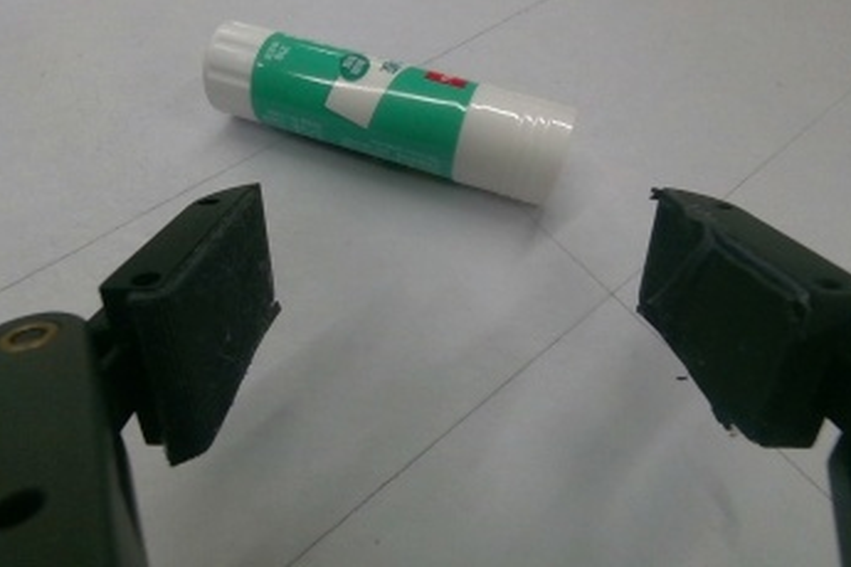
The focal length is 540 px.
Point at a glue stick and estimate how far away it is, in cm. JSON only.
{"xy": [455, 129], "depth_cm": 13.0}
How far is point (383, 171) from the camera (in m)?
0.15
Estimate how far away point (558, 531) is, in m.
0.11
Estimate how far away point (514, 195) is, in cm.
13.8
